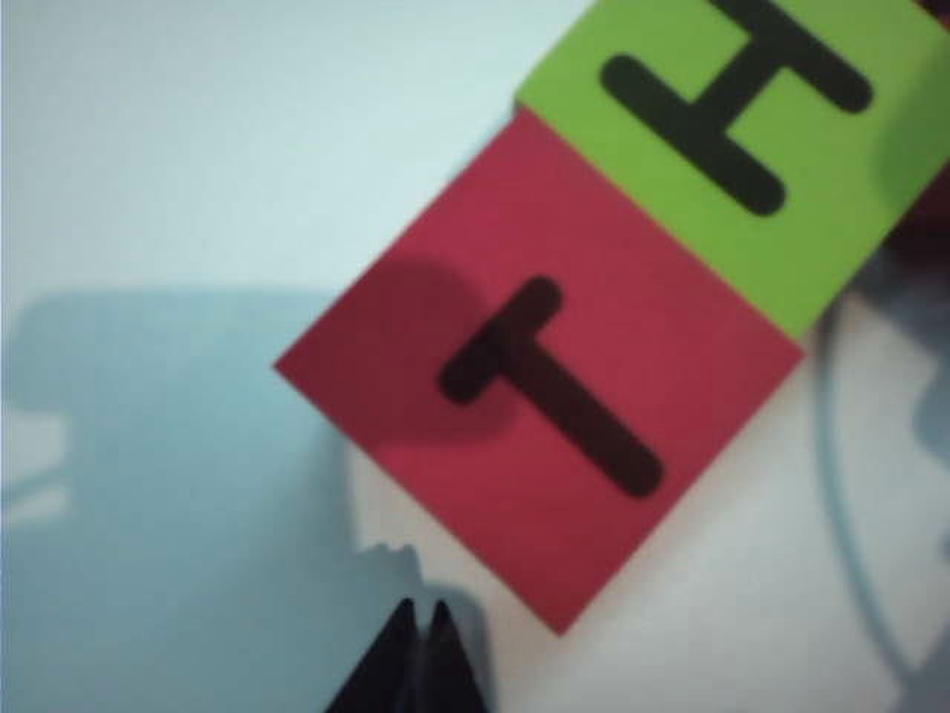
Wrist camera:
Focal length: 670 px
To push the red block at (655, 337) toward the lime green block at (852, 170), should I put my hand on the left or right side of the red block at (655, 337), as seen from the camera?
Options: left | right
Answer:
left
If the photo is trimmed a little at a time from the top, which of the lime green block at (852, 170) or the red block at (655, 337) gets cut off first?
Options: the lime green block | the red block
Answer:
the lime green block
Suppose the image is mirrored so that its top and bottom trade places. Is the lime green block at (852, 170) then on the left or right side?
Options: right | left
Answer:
right
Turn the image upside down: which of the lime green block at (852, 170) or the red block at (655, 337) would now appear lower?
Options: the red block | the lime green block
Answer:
the lime green block
